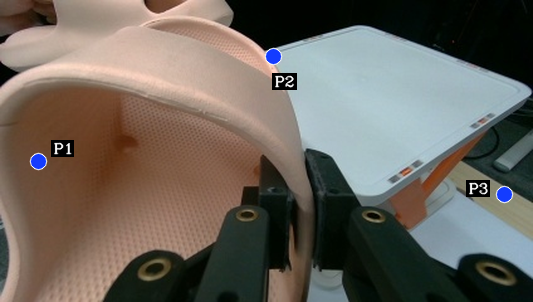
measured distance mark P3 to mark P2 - 418 mm.
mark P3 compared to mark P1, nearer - Mark P1.
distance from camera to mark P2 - 349 mm.
